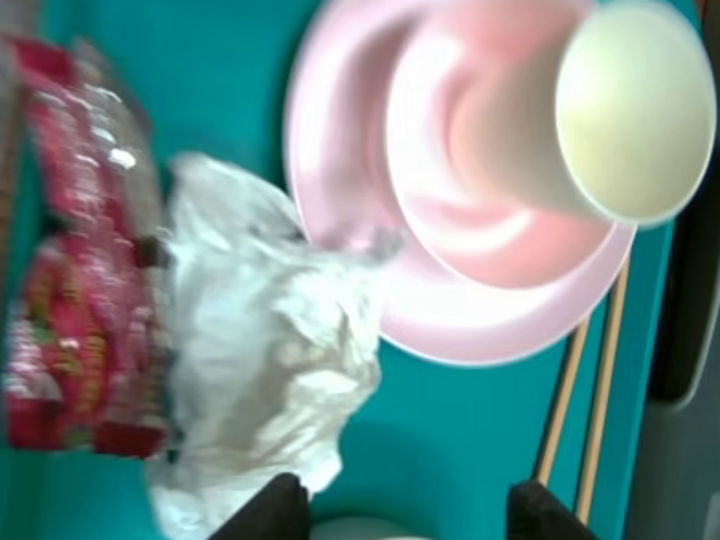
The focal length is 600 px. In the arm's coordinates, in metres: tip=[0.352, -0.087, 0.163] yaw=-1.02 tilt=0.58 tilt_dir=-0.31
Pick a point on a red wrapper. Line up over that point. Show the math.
Red wrapper: pixel (78, 329)
Where the gripper would land: (245, 360)
Gap right in the picture: about -0.051 m
Gap up in the picture: about 0.011 m
Picture right, in the arm's axes = (cos(yaw), sin(yaw)) = (cos(-1.02), sin(-1.02)) = (0.523, -0.852)
Picture up, in the arm's axes = (-sin(yaw), cos(yaw)) = (0.852, 0.523)
Move = gap right * picture right + gap up * picture up = -0.051 * (0.523, -0.852) + 0.011 * (0.852, 0.523) = (-0.017, 0.049) m
New position = tip + move = (0.352, -0.087) + (-0.017, 0.049) = (0.335, -0.038) m
Length of the move = sqrt((-0.017)^2 + 0.049^2) = 0.052 m
Already lined up (within 0.02 m)? 0.052 >= 0.02, so no
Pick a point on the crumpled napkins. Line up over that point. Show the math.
Crumpled napkins: pixel (270, 359)
Where the gripper would land: (245, 360)
Gap right in the picture: about 0.009 m
Gap up in the picture: about 0.000 m
Picture right, in the arm's axes = (cos(yaw), sin(yaw)) = (cos(-1.02), sin(-1.02)) = (0.523, -0.852)
Picture up, in the arm's axes = (-sin(yaw), cos(yaw)) = (0.852, 0.523)
Move = gap right * picture right + gap up * picture up = 0.009 * (0.523, -0.852) + 0.000 * (0.852, 0.523) = (0.005, -0.008) m
New position = tip + move = (0.352, -0.087) + (0.005, -0.008) = (0.357, -0.095) m
Length of the move = sqrt(0.005^2 + (-0.008)^2) = 0.009 m
Already lined up (within 0.02 m)? 0.009 < 0.02, so yes
